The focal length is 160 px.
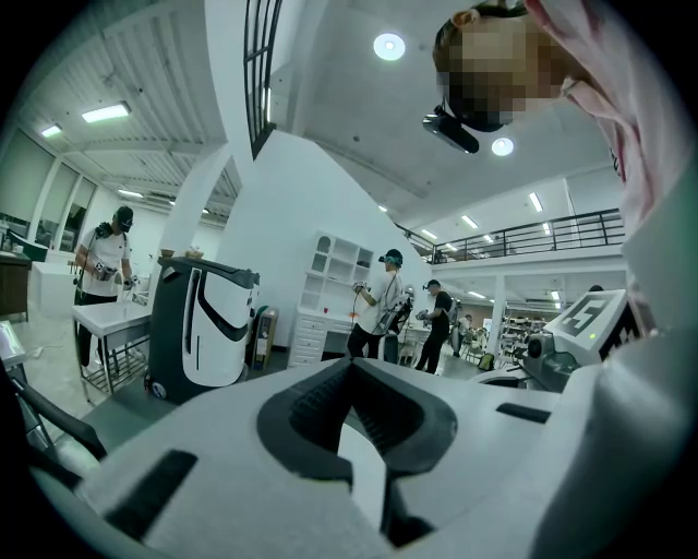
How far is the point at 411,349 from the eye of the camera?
2871mm

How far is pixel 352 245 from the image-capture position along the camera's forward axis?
8.210 ft

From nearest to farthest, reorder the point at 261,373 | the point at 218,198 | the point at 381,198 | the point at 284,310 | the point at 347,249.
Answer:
the point at 261,373, the point at 284,310, the point at 347,249, the point at 218,198, the point at 381,198

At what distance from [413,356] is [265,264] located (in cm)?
308.1

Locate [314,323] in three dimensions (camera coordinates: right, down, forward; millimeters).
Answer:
(-398, 540, 1872)

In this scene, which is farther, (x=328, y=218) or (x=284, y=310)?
(x=328, y=218)

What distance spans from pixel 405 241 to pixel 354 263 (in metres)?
1.31

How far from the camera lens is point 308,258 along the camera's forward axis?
7.328ft

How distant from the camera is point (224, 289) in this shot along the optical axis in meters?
0.90

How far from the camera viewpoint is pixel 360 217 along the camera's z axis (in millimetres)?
2770

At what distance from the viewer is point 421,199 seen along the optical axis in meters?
6.40

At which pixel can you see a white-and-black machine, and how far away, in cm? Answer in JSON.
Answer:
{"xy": [202, 328], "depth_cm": 79.6}

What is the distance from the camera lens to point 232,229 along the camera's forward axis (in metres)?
2.03

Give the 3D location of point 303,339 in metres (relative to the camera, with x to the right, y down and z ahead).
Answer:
(-0.521, 0.713, 1.813)

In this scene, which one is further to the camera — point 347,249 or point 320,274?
point 347,249

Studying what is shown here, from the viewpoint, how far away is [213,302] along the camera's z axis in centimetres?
85.0

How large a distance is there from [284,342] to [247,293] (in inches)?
55.99

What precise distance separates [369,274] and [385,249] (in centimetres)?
65.1
